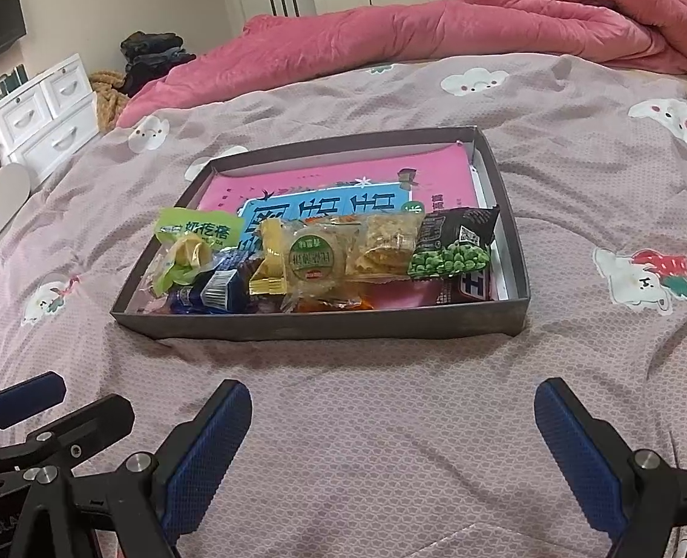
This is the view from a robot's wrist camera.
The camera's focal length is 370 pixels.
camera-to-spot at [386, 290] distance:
9.1 in.
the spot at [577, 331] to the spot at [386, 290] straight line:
4.7 in.
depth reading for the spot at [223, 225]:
11.3 in.
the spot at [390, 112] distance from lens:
16.9 in.
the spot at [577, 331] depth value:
7.2 in.
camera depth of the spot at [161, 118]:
23.3 in.
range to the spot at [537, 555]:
4.5 in.
